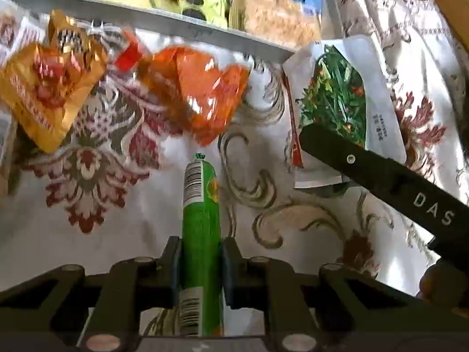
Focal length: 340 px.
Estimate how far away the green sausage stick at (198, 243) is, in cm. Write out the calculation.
Actual size ≈ 1.6 cm
Endpoints: (182, 243), (220, 245)
Size in the image = √((220 − 182)² + (245 − 243)²) = 38 px
Distance = focal length × actual size / size in the image = 340 × 1.6 / 38 = 14.3 cm
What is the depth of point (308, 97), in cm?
19.3
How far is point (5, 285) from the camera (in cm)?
15.3
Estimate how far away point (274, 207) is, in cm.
24.2
